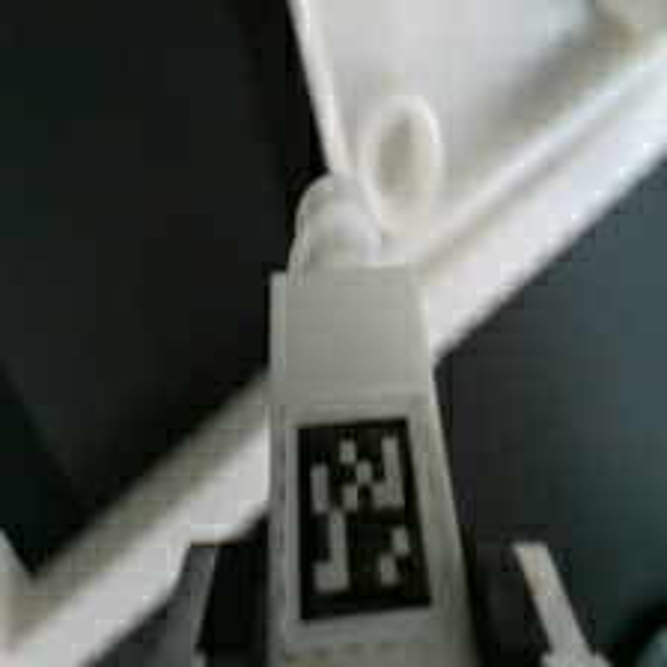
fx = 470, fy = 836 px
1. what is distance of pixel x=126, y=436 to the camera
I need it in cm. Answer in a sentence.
Pixel x=126, y=436 lies at roughly 21.8 centimetres from the camera.
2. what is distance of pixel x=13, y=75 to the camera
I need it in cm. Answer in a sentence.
Pixel x=13, y=75 lies at roughly 17.8 centimetres from the camera.
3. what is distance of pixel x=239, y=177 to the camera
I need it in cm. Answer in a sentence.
Pixel x=239, y=177 lies at roughly 20.1 centimetres from the camera.
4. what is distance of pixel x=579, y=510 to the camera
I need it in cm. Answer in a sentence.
Pixel x=579, y=510 lies at roughly 28.0 centimetres from the camera.
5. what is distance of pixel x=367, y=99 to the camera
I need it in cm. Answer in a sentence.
Pixel x=367, y=99 lies at roughly 20.3 centimetres from the camera.
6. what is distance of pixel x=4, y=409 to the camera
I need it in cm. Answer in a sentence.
Pixel x=4, y=409 lies at roughly 20.5 centimetres from the camera.
